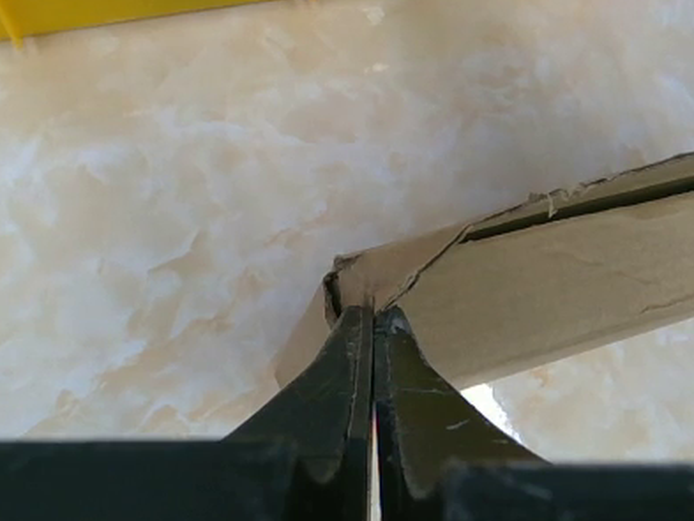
Is point column 675, row 177 or point column 258, row 101 the nearer one?

Point column 675, row 177.

Is point column 20, row 352 or point column 327, row 138 the nearer one?

Point column 20, row 352.

how far apart point column 315, row 158 and point column 675, row 177

16.3 centimetres.

Tell me the distance between the camera and point column 315, row 158.

30.1 centimetres.

